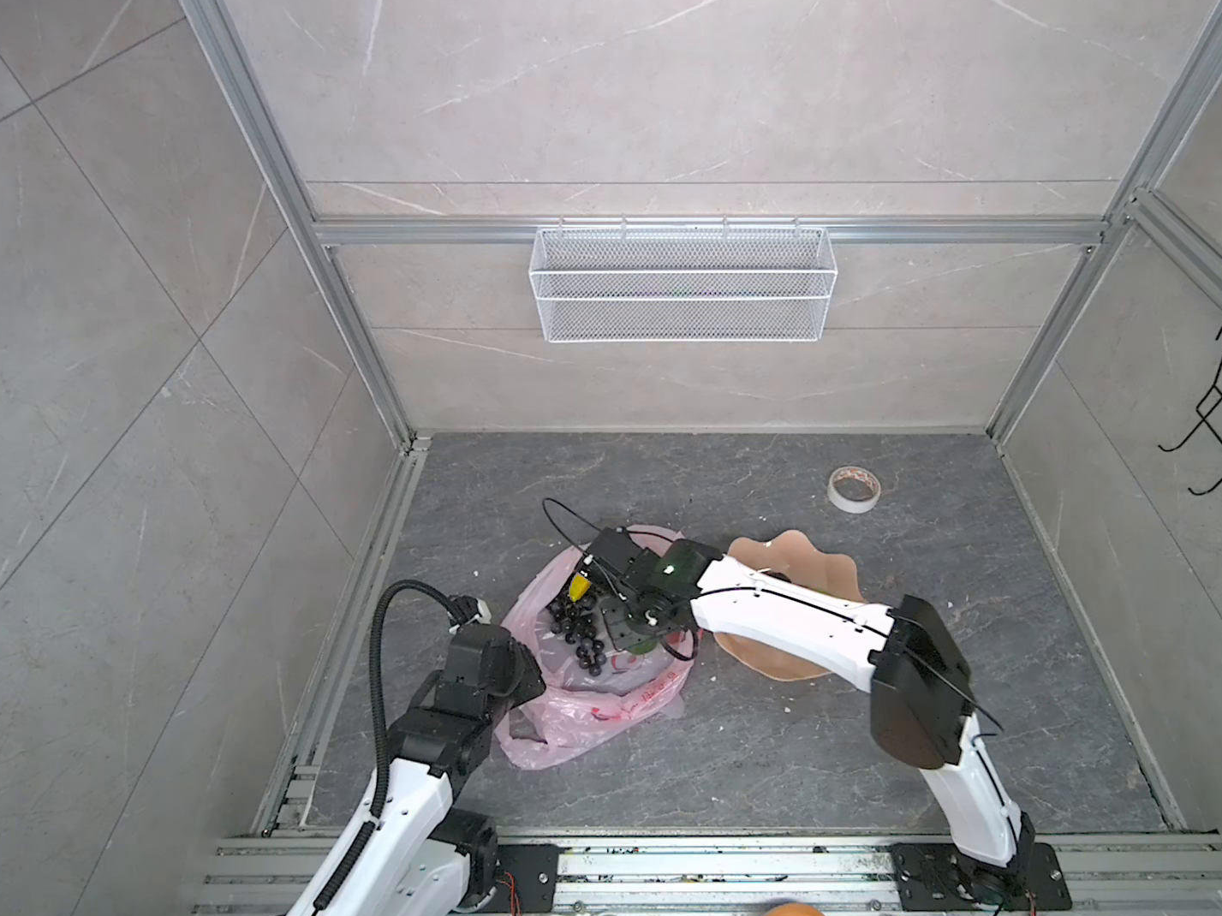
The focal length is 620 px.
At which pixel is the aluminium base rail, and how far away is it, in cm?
(241, 883), 76.3 cm
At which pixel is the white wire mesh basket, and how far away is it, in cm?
(587, 296), 89.4 cm
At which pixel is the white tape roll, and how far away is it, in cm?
(836, 501), 110.8 cm
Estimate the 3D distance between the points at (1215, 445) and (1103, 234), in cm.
36.1
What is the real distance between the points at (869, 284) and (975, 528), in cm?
46.2
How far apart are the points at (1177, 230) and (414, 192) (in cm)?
103.5
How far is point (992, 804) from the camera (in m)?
0.598
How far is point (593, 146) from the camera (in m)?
0.849
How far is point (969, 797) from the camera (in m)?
0.583
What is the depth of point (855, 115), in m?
0.821
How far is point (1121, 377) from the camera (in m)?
0.953
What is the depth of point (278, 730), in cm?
90.4
